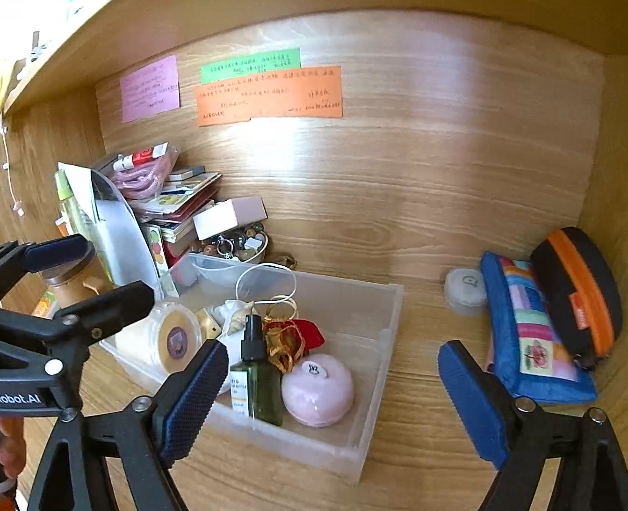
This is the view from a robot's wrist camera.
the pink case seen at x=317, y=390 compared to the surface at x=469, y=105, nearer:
pink case seen at x=317, y=390
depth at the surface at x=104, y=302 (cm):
10
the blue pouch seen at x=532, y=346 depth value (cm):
19
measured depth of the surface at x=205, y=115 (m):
0.36
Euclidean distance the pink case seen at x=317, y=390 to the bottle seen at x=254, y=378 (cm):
5
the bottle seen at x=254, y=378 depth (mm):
204
